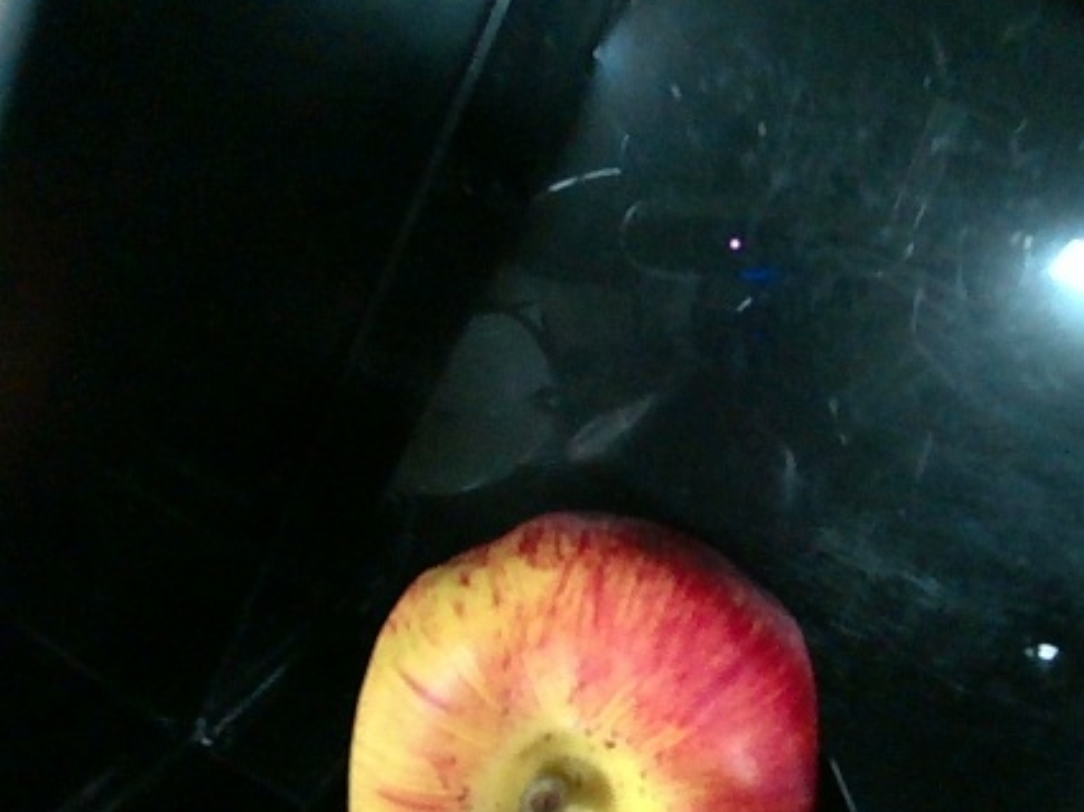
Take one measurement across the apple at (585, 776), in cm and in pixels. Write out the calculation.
Actual size ≈ 6.2 cm
Edges: (349, 776), (815, 776)
Size in the image = 815 - 349 = 466 px
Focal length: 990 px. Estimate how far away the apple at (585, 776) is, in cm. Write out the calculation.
Distance from the camera = focal length * actual size / size in the image = 990 * 6.2 / 466 = 13.2 cm
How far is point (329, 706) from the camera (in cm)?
21.6
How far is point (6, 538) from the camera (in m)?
0.124
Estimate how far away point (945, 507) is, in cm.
18.8
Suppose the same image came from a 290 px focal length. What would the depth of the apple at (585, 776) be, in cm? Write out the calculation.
Distance from the camera = focal length * actual size / size in the image = 290 * 6.2 / 466 = 3.9 cm
